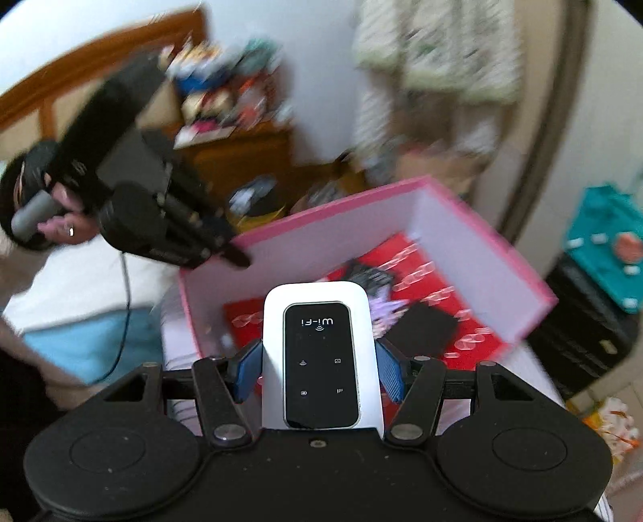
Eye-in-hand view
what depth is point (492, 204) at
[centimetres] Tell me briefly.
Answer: The camera is 110.1 cm from point (492, 204).
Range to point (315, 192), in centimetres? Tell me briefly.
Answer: Point (315, 192) sits about 148.6 cm away.
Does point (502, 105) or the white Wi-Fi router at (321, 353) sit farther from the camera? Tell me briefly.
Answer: The more distant is point (502, 105).
